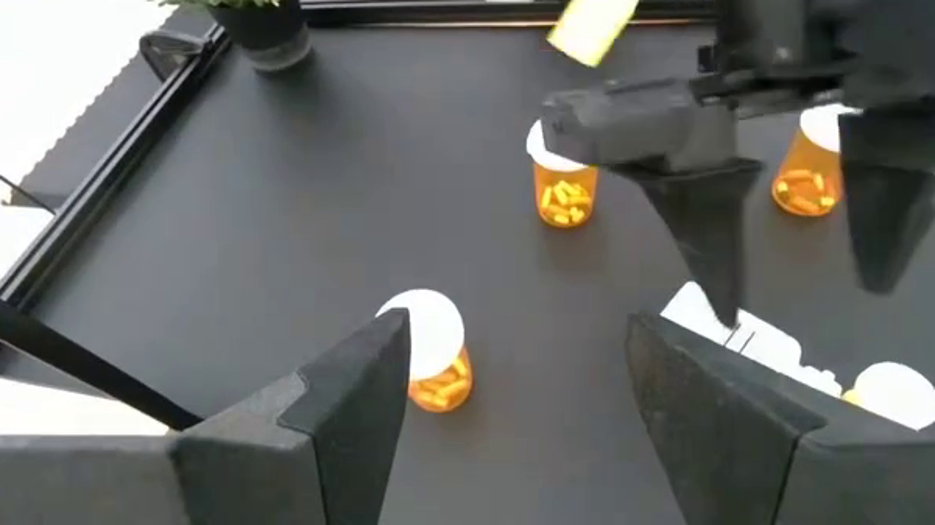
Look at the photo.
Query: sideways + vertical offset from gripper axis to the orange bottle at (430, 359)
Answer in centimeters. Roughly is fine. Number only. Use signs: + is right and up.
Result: (-3, -7)
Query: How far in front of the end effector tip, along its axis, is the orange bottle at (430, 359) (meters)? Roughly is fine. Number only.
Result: 0.11
